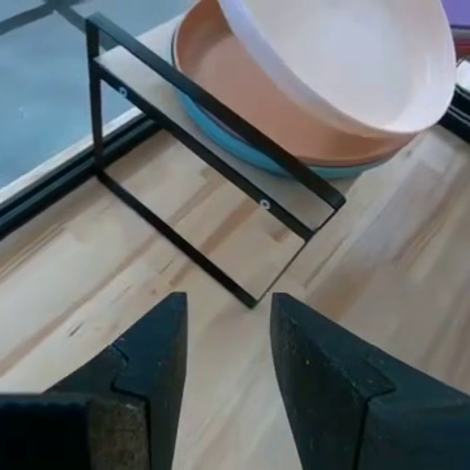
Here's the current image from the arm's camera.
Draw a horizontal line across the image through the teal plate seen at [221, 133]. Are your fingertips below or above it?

The fingertips appear below the teal plate seen at [221, 133] in the image.

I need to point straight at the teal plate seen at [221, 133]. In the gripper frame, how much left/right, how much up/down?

Go 0.5 centimeters right and 2.7 centimeters up.

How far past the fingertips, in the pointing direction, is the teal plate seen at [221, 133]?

Something like 17.3 centimeters.

